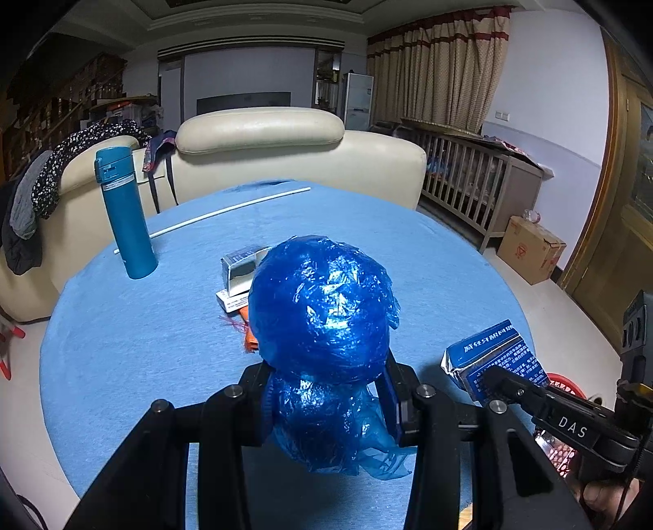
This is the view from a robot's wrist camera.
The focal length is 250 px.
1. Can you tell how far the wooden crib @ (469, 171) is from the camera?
About 167.7 cm
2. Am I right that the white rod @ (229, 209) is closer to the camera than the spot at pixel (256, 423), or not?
No
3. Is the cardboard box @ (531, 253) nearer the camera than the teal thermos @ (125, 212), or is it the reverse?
The teal thermos
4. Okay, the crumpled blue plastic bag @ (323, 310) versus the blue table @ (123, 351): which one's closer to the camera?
The crumpled blue plastic bag
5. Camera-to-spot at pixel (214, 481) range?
About 4.0 cm
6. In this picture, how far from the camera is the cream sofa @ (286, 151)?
About 68.7 cm
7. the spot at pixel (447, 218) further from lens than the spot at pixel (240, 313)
Yes
